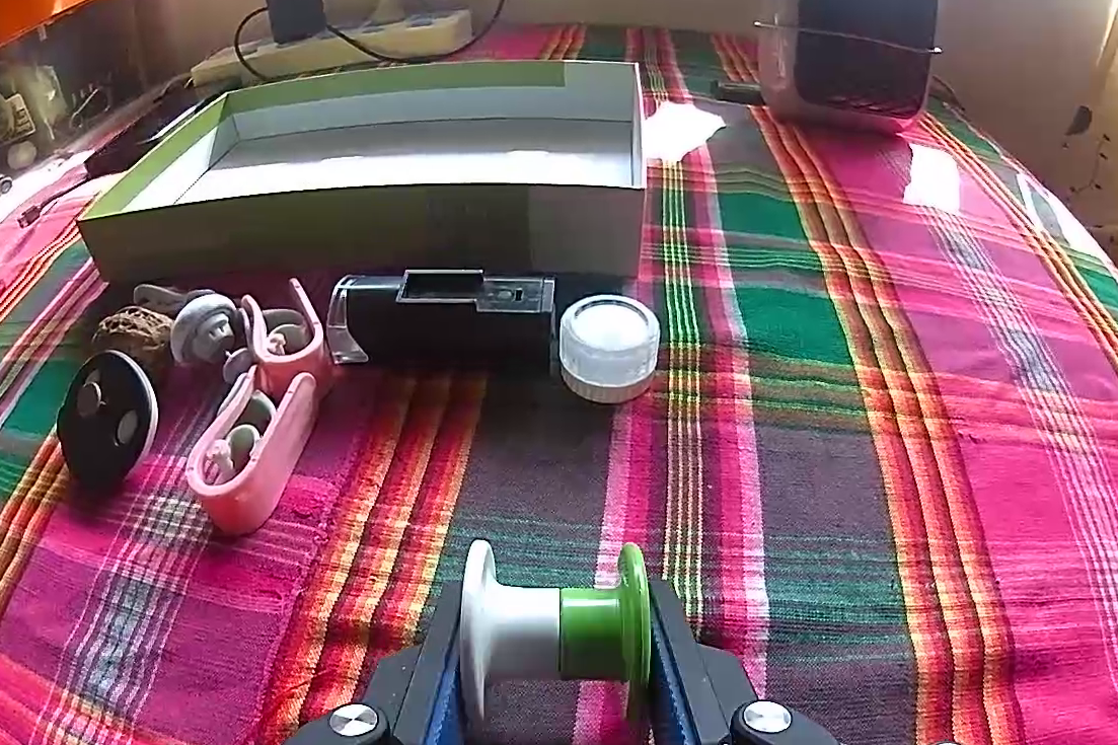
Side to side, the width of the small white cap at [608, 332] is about 2.7 cm.
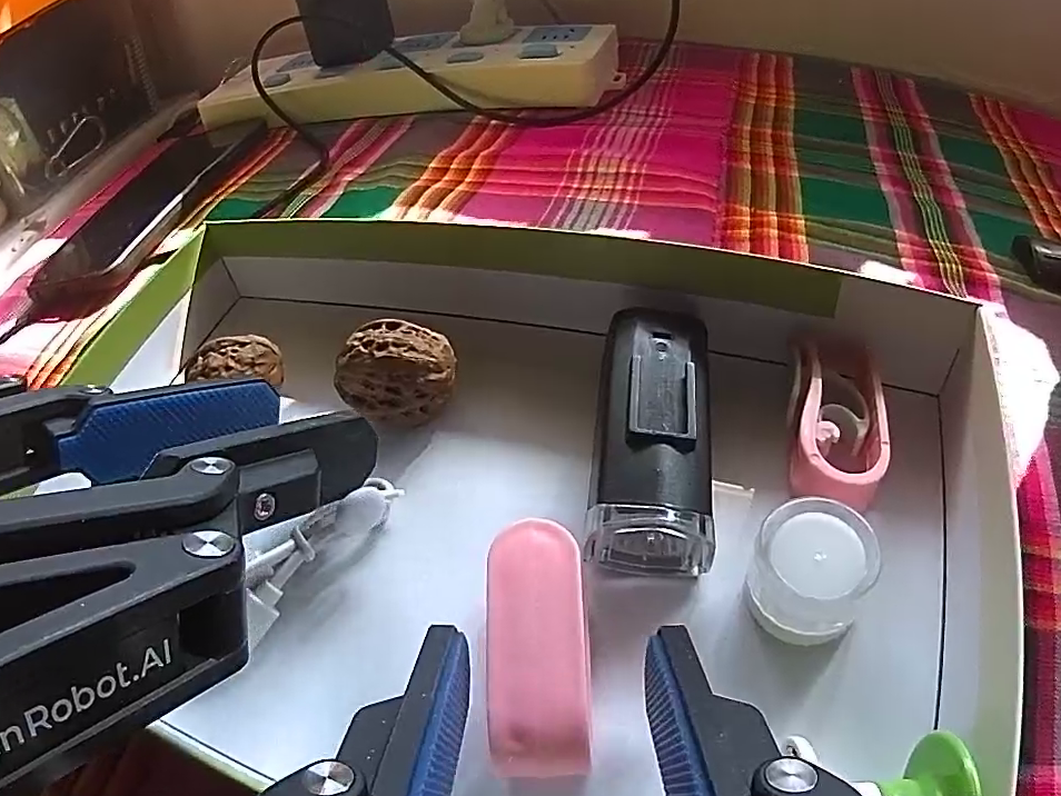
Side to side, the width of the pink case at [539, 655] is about 1.8 cm.
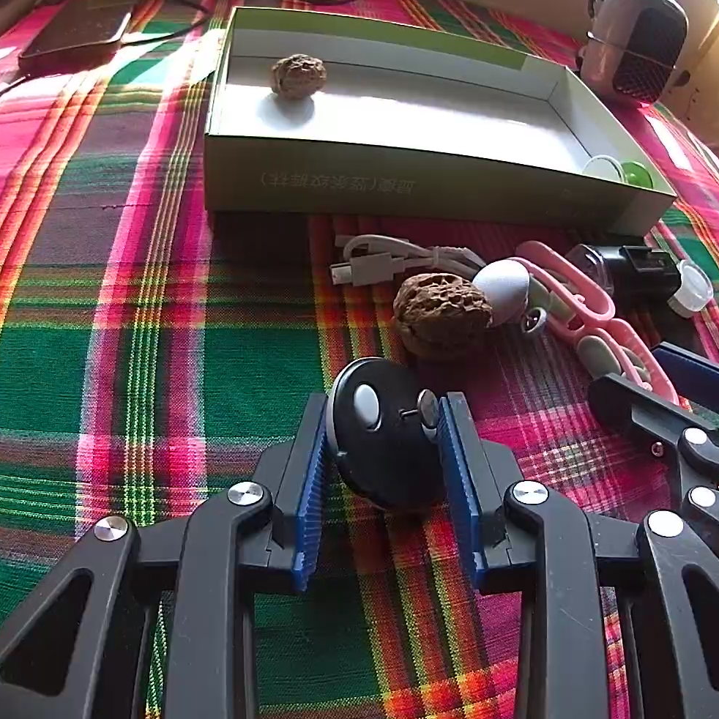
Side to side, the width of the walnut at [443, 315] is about 3.0 cm.
